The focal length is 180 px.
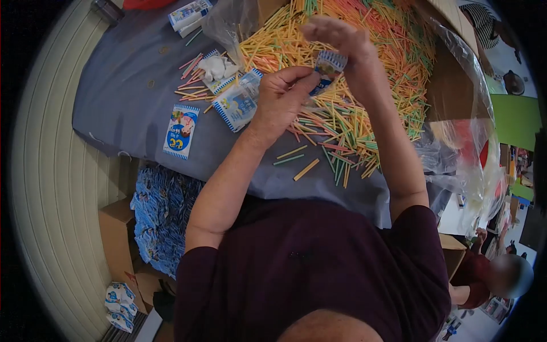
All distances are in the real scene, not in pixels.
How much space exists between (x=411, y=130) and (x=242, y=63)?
431 millimetres

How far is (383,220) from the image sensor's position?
373 mm

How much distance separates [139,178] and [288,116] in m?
0.574

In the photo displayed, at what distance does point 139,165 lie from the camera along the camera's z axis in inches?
21.57

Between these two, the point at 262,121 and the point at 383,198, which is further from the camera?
the point at 383,198

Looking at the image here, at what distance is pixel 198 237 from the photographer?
0.256m

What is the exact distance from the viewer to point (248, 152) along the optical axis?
0.789 feet

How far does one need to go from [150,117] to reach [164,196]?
30.3 centimetres

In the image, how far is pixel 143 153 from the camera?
30.5cm

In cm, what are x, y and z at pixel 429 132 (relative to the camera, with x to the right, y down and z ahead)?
(42.2, -11.5, 35.1)

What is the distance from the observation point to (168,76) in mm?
292

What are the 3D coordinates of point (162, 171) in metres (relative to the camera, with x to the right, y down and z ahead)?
(-0.394, -0.005, 0.495)

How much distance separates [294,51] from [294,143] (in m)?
0.193

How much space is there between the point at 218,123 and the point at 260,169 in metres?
0.123

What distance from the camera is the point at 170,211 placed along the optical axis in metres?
0.502

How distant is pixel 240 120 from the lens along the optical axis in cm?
30.4

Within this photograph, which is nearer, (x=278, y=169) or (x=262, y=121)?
(x=262, y=121)

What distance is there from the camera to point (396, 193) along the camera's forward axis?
0.913ft

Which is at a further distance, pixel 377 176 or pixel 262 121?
pixel 377 176

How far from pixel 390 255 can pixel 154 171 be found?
2.149 ft

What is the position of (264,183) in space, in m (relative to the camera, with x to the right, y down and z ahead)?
(-0.030, 0.021, 0.337)
